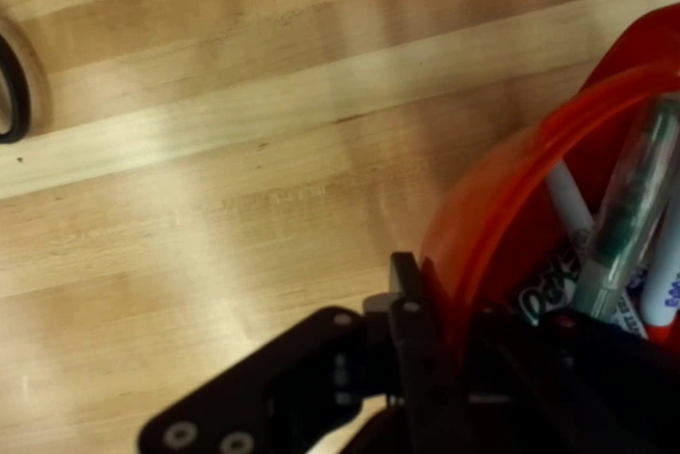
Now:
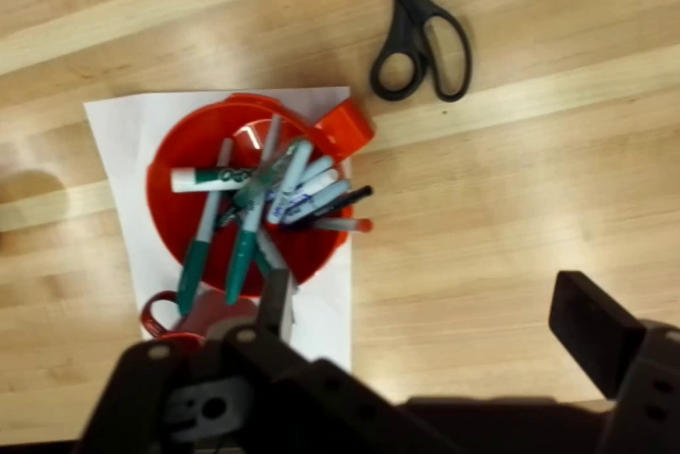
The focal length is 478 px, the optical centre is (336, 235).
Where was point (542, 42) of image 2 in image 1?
[128, 62]
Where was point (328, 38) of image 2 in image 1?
out of view
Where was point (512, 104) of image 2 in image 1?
[108, 148]
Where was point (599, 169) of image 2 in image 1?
[243, 240]
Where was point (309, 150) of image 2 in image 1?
out of view
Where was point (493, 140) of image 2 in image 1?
[95, 199]
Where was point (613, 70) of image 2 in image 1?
[229, 104]
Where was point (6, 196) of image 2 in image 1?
out of view
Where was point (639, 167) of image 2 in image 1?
[293, 237]
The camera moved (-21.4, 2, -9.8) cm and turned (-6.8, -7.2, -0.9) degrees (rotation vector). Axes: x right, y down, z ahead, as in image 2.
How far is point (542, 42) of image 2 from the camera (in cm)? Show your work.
Match in image 1: (128, 62)
Lens distortion: small
With the camera's turn undone = (128, 62) rotated by (6.8, 7.2, 0.9) degrees = (191, 2)
Parallax in x = 191 − 542 = -351 px
Pixels from centre = 191 − 336 = -145 px
Depth = (focal length × move right − pixels from centre × move ahead) / parallax = (478 × (-21.4) − (-145) × (-9.8)) / (-351) = (-10229.2 − 1421) / (-351) = -11650.2 / (-351) = 33.2 cm
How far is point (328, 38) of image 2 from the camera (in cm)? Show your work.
Match in image 1: out of view, so can't triangulate
Depth by eye ≈ 35.3 cm
